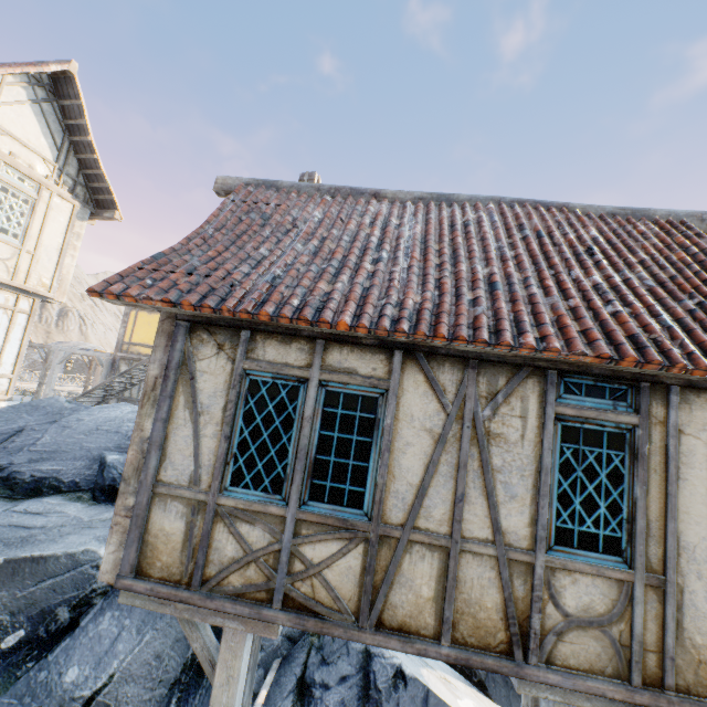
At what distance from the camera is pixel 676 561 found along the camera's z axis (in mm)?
3295

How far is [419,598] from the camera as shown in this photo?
11.3 feet

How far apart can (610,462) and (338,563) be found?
2.87 m

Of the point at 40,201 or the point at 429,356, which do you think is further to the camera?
the point at 40,201

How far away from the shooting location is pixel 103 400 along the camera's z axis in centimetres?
1661

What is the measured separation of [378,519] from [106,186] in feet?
41.6

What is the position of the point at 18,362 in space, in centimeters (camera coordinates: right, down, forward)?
(-923, 26, 973)

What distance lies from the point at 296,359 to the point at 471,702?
5762mm

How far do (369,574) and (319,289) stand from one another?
117 inches

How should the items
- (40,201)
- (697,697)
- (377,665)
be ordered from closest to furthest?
(697,697)
(377,665)
(40,201)

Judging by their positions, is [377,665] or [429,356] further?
[377,665]

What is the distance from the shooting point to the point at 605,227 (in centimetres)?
559

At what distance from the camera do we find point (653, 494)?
3400 millimetres

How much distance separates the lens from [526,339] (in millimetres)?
3361

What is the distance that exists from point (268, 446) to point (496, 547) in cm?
248

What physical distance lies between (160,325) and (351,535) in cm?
317

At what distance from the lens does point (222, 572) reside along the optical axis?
3602 mm

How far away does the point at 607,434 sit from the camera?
11.5 ft

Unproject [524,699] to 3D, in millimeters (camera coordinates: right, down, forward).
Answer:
(1887, 3829, 3908)

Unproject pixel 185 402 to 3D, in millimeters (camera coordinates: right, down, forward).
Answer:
(-1880, 549, 3945)

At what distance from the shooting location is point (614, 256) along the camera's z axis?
473cm

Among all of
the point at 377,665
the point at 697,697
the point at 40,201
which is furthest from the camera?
the point at 40,201
